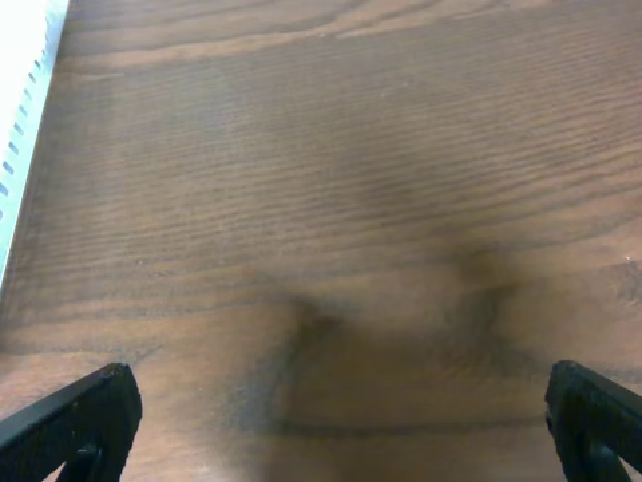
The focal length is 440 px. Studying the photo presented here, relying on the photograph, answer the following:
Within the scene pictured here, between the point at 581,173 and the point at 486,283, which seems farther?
the point at 581,173

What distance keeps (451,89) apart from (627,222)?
0.379 ft

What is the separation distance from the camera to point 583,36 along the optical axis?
256 millimetres

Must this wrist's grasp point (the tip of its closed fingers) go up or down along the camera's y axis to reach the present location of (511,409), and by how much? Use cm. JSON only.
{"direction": "down", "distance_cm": 3.1}

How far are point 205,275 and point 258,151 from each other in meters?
0.075

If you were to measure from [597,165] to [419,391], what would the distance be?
0.146m

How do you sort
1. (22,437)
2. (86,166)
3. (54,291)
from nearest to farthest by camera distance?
(22,437) < (54,291) < (86,166)

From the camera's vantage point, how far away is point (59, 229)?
0.745ft

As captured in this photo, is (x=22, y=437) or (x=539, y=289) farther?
(x=539, y=289)

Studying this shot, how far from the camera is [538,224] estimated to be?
20.1 centimetres

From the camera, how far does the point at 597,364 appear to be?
170 mm

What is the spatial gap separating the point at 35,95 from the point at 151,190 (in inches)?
4.20

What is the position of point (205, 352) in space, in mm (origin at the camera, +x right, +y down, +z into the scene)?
(-50, 48, 189)

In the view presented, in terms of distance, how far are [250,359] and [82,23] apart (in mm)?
276

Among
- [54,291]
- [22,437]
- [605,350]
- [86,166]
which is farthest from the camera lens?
[86,166]

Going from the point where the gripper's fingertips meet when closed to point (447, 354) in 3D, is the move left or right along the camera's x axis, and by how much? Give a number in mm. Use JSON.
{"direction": "right", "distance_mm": 50}

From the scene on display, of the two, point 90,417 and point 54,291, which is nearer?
point 90,417

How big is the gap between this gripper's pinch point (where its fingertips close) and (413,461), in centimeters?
8.8

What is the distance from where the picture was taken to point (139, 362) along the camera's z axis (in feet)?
0.624

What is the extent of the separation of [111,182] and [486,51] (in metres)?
0.230

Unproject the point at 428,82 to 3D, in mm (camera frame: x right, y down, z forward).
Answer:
(63, -93, 251)

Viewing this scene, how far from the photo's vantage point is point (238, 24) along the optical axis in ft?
0.957

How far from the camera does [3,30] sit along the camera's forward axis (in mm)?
243

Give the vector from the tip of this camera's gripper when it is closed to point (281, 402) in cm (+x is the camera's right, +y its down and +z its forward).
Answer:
(-1.9, 3.1, 8.1)

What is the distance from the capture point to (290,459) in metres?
0.166

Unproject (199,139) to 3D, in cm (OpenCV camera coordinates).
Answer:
(-6.8, -5.7, 24.7)

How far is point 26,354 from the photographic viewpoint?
0.197 metres
